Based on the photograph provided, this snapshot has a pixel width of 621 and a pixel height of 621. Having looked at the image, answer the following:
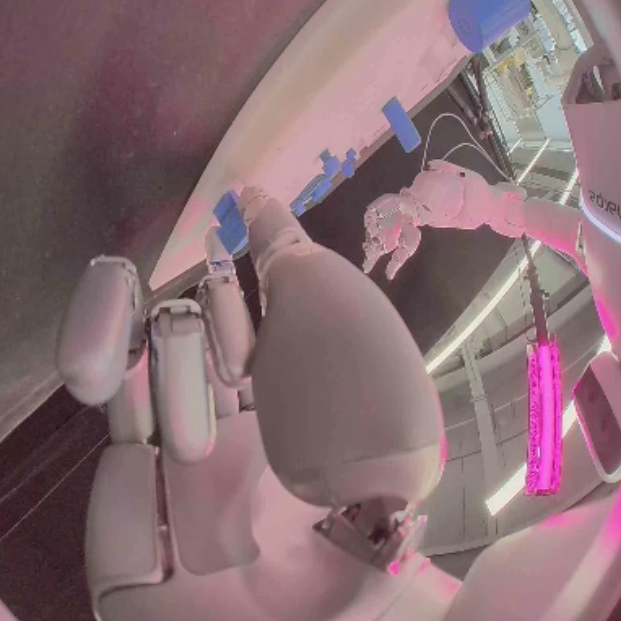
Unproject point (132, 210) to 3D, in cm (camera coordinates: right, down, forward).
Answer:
(-7.4, -3.3, 6.8)

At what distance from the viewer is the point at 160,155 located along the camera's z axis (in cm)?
5.8

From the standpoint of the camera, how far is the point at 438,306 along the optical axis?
1219mm

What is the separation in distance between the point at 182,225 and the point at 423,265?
1.245 metres

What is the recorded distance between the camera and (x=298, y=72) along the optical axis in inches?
2.41

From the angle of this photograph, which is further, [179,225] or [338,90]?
[179,225]

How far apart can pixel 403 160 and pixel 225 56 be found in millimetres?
977

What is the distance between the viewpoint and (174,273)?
0.530ft

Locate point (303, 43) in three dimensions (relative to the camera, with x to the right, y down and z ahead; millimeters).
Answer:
(1, -76, 54)

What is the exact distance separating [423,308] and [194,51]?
4.471ft

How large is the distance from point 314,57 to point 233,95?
0.107 feet

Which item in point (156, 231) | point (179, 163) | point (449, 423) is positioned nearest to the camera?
point (179, 163)

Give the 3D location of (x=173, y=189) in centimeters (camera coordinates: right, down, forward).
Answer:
(-6.2, -4.4, 8.1)

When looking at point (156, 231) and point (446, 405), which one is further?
point (446, 405)

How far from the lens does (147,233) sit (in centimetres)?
9.0

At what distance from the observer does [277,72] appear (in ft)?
0.203

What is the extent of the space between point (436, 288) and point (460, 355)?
1719 mm

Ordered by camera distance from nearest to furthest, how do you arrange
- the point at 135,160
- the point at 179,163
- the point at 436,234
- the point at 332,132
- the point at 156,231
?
the point at 135,160 < the point at 179,163 < the point at 156,231 < the point at 332,132 < the point at 436,234

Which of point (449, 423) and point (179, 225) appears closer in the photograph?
point (179, 225)

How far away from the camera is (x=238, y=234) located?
0.116 meters

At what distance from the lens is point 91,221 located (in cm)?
5.1

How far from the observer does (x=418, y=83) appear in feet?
0.555

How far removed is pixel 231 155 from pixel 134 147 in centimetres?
4.6
